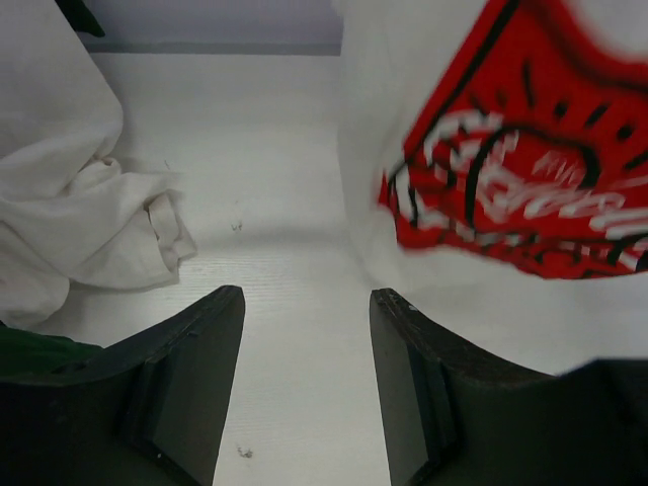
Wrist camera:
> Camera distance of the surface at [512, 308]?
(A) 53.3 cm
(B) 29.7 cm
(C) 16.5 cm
A
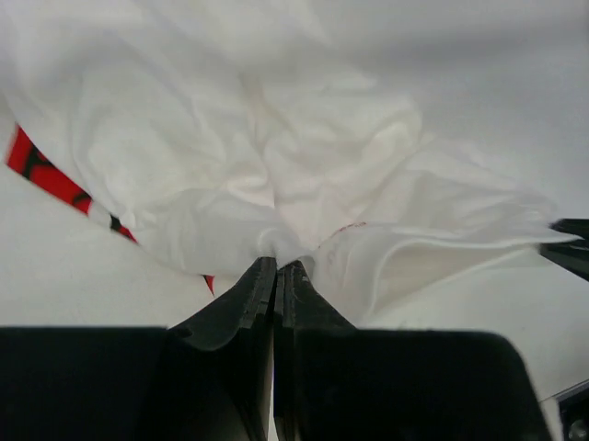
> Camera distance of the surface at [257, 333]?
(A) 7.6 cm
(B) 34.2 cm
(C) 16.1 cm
A
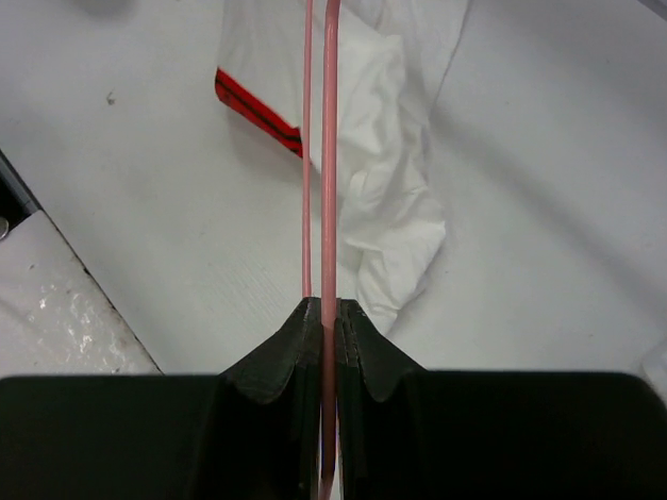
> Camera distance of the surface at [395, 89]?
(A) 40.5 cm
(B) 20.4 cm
A
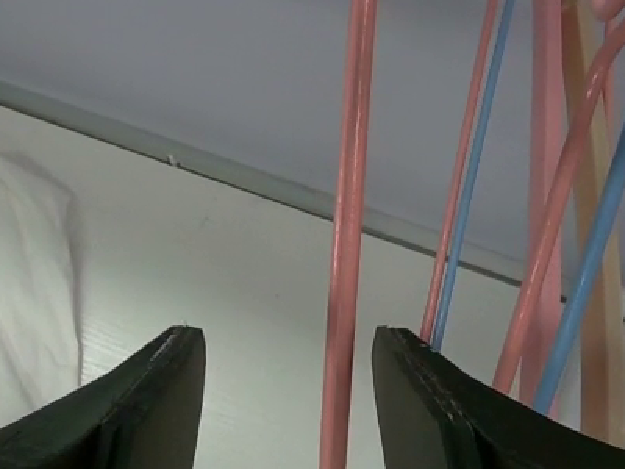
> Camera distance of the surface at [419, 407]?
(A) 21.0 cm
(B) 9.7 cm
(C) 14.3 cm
B
